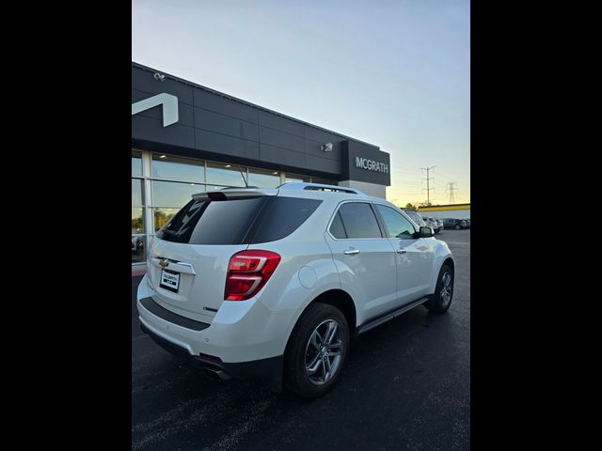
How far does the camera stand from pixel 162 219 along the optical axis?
10.3m

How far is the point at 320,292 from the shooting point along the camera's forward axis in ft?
8.04

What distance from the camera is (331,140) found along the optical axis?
15500 mm

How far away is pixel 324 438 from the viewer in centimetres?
206

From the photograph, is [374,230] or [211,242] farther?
[374,230]

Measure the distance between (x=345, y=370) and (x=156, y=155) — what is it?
10047mm

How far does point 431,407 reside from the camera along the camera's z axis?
238 cm

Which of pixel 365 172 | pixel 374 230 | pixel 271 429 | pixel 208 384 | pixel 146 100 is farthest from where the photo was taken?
pixel 365 172

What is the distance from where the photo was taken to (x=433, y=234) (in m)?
4.18

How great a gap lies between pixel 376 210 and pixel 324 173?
1219 cm

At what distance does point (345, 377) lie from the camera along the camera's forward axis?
9.34 ft

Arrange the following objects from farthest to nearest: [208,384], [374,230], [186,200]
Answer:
[186,200], [374,230], [208,384]

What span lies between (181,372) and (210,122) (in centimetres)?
956

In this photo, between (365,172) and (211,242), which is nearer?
(211,242)

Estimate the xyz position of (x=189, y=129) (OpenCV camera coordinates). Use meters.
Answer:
(-3.93, -3.40, 10.02)

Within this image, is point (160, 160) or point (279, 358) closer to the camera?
point (279, 358)

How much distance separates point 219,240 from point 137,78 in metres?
9.18

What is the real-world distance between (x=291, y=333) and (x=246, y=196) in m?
1.23

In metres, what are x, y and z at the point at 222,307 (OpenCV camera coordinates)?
(-0.58, 0.61, 2.11)

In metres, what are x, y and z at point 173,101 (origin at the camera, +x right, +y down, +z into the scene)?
(-4.21, -4.11, 9.39)

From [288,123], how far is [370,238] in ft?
37.3

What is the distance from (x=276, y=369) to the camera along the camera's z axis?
7.17 feet

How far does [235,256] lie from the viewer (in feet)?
7.11
